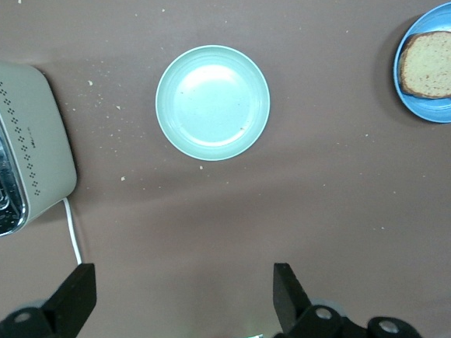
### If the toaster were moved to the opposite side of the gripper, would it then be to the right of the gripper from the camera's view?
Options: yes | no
yes

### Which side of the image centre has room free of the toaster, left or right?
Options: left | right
right

